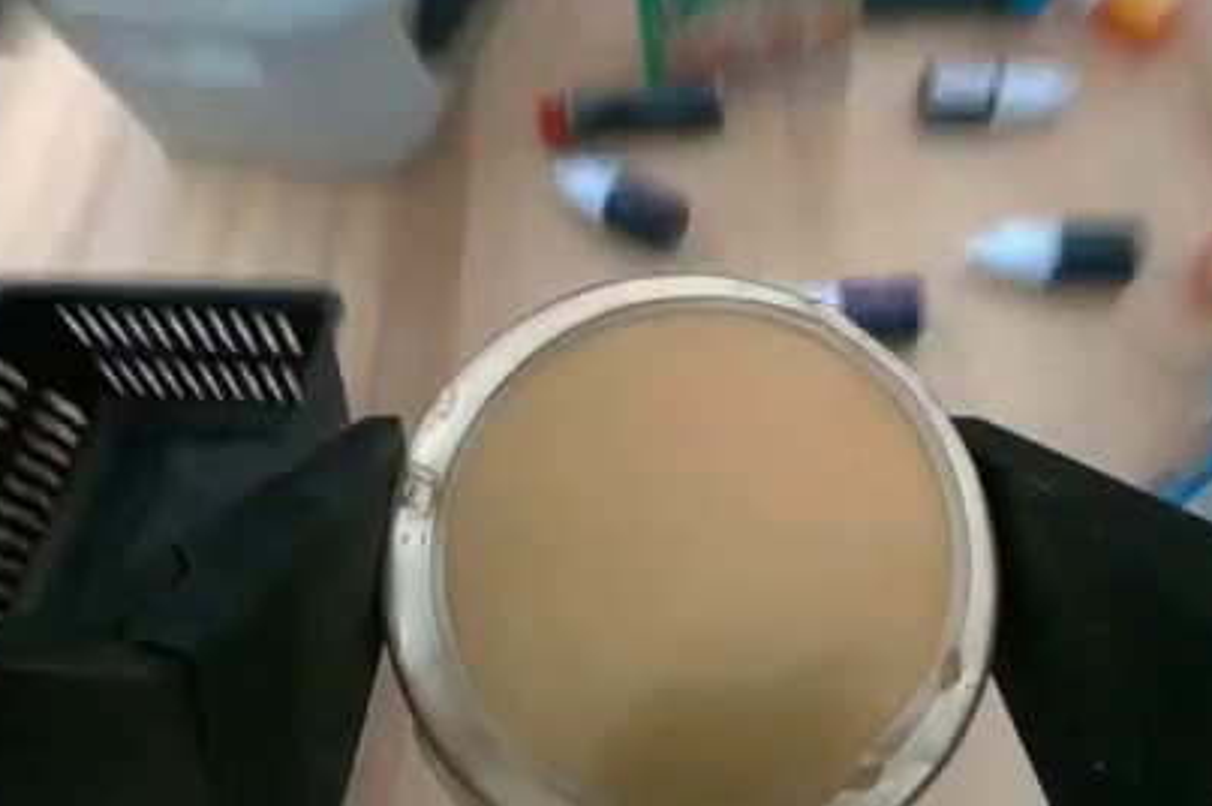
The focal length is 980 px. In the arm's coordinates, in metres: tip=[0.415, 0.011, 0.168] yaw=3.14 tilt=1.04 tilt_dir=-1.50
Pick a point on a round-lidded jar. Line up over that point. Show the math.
Round-lidded jar: at (690, 551)
Spot straight below the gripper: (678, 470)
Error right in the image ≈ 0.001 m
Error up in the image ≈ -0.016 m
Image right, in the arm's axes = (cos(yaw), sin(yaw)) = (cos(3.14), sin(3.14)) = (-1.000, 0.002)
Image up, in the arm's axes = (-sin(yaw), cos(yaw)) = (-0.002, -1.000)
Move = error right × image right + error up × image up = 0.001 × (-1.000, 0.002) + (-0.016) × (-0.002, -1.000) = (-0.001, 0.016) m
Target = tip + move = (0.415, 0.011) + (-0.001, 0.016) = (0.414, 0.027) m
Length of the move = √((-0.001)² + 0.016²) = 0.016 m
Lined up already (within 0.02 m)? 0.016 < 0.02, so yes
